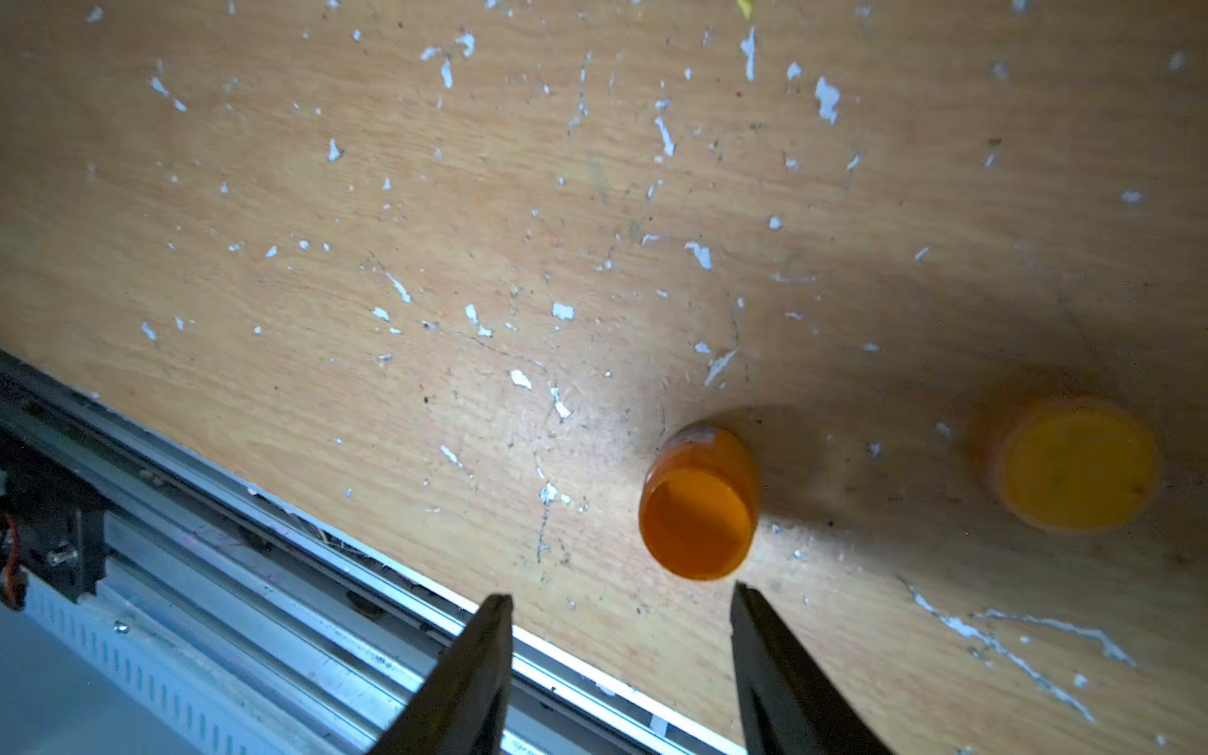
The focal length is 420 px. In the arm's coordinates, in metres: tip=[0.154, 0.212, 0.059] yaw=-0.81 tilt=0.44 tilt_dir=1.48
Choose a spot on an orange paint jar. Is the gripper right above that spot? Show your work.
Orange paint jar: pixel (697, 516)
Where the gripper would land: (639, 558)
Gap right in the image ≈ 0.015 m
Gap up in the image ≈ 0.013 m
Image right, in the arm's axes = (cos(yaw), sin(yaw)) = (cos(-0.81), sin(-0.81)) = (0.689, -0.724)
Image up, in the arm's axes = (-sin(yaw), cos(yaw)) = (0.724, 0.689)
Move = gap right · image right + gap up · image up = 0.015 · (0.689, -0.724) + 0.013 · (0.724, 0.689) = (0.020, -0.002) m
New position = tip + move = (0.154, 0.212) + (0.020, -0.002) = (0.174, 0.210) m
Length of the move = √(0.020² + (-0.002)²) = 0.02010 m
Lined up (within 0.02 m)? 0.02010 ≥ 0.02, so no
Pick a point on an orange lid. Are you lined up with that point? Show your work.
Orange lid: pixel (1073, 472)
Where the gripper would land: (639, 558)
Gap right in the image ≈ 0.104 m
Gap up in the image ≈ 0.027 m
Image right, in the arm's axes = (cos(yaw), sin(yaw)) = (cos(-0.81), sin(-0.81)) = (0.689, -0.724)
Image up, in the arm's axes = (-sin(yaw), cos(yaw)) = (0.724, 0.689)
Move = gap right · image right + gap up · image up = 0.104 · (0.689, -0.724) + 0.027 · (0.724, 0.689) = (0.091, -0.057) m
New position = tip + move = (0.154, 0.212) + (0.091, -0.057) = (0.245, 0.155) m
Length of the move = √(0.091² + (-0.057)²) = 0.107 m
Lined up (within 0.02 m)? 0.107 ≥ 0.02, so no
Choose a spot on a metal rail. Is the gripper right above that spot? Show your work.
Metal rail: pixel (262, 555)
Where the gripper would land: (639, 558)
Gap right in the image ≈ -0.220 m
Gap up in the image ≈ -0.060 m
Image right, in the arm's axes = (cos(yaw), sin(yaw)) = (cos(-0.81), sin(-0.81)) = (0.689, -0.724)
Image up, in the arm's axes = (-sin(yaw), cos(yaw)) = (0.724, 0.689)
Move = gap right · image right + gap up · image up = -0.220 · (0.689, -0.724) + (-0.060) · (0.724, 0.689) = (-0.195, 0.118) m
New position = tip + move = (0.154, 0.212) + (-0.195, 0.118) = (-0.041, 0.330) m
Length of the move = √((-0.195)² + 0.118²) = 0.228 m
Lined up (within 0.02 m)? 0.228 ≥ 0.02, so no
